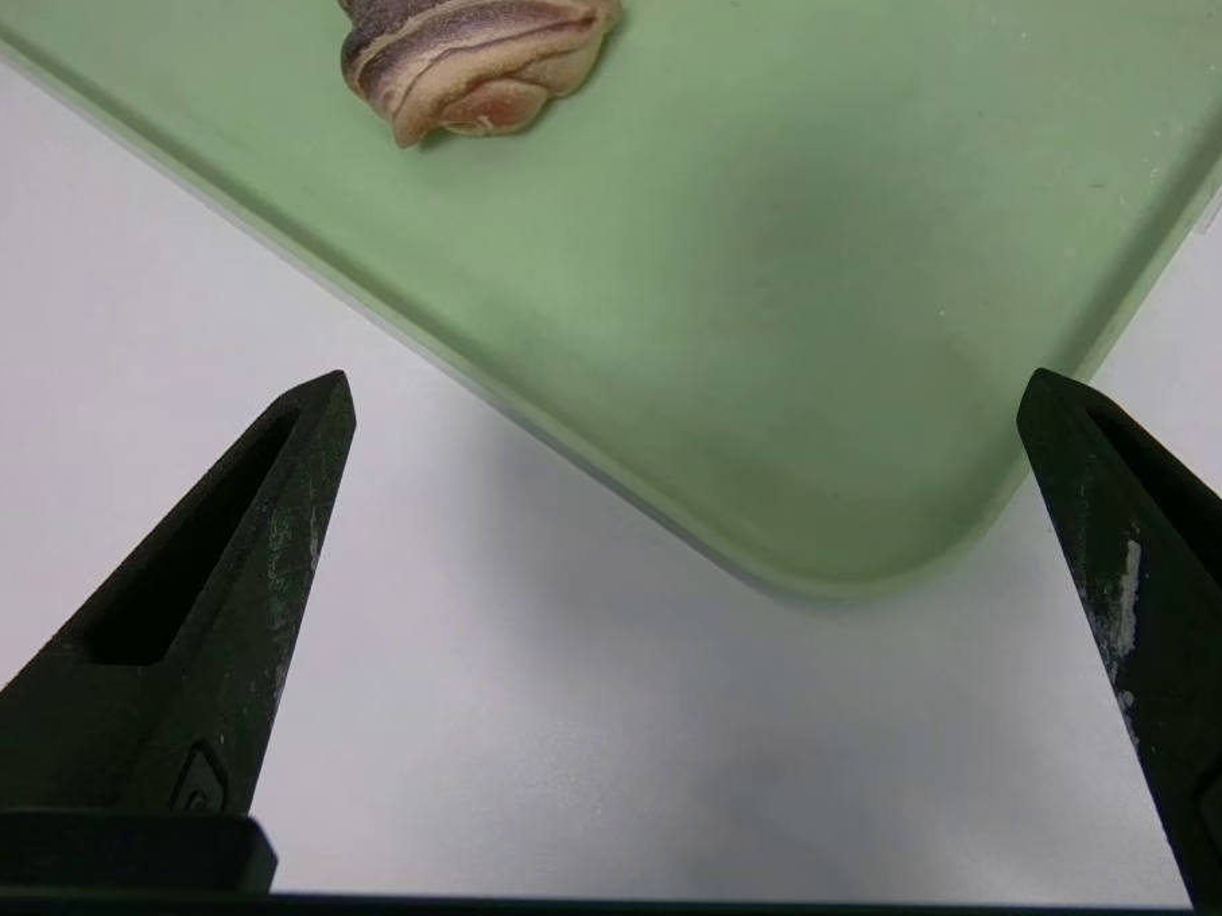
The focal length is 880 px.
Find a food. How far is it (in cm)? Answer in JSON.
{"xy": [484, 22], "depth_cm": 18.7}
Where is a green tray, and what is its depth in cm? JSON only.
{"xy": [849, 206], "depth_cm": 19.8}
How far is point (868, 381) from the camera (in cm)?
18.9
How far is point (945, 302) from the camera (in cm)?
18.8
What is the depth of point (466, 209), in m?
0.22
